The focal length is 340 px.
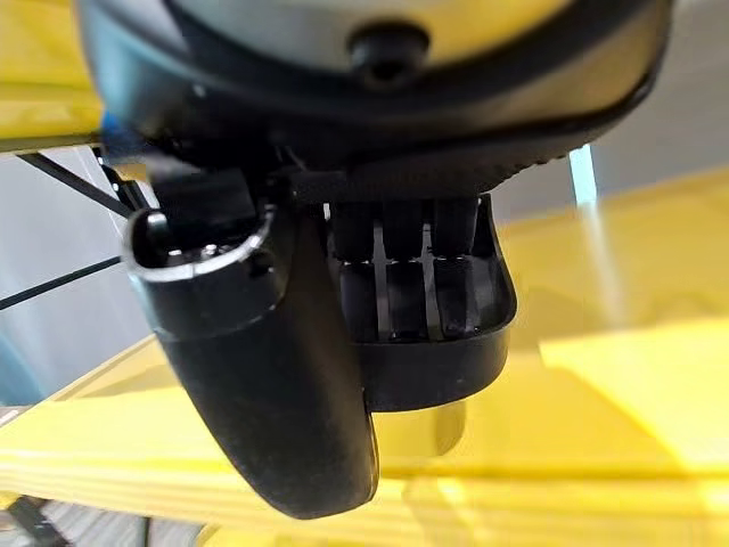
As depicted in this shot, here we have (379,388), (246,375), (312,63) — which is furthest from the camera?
(379,388)

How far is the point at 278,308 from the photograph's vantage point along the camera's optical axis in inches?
2.38

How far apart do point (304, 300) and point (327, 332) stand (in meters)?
0.010

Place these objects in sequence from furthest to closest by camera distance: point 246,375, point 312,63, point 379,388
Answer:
point 379,388, point 246,375, point 312,63

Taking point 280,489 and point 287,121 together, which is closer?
point 287,121

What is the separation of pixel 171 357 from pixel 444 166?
6.0 cm

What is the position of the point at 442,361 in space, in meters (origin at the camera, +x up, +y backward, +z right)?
(-0.021, -0.091, 0.021)

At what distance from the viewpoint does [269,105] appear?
4.7 cm

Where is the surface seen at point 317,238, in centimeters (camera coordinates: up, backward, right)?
(0.9, -6.7, -0.9)

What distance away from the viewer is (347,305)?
10.2 cm

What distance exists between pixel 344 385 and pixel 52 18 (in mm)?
266

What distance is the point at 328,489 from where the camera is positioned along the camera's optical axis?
0.086 meters

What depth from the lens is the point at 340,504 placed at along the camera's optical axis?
91 millimetres

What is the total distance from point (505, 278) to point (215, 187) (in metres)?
0.089

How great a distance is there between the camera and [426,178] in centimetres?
6.4

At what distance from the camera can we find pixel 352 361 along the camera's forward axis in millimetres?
80

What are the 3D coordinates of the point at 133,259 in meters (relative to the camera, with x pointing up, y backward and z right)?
(0.004, -0.056, -0.037)

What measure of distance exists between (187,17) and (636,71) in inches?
2.33

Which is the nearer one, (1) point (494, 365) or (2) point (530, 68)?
(2) point (530, 68)

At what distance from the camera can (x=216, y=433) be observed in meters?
0.072

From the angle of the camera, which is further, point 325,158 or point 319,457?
point 319,457

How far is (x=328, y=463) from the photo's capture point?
0.081 meters
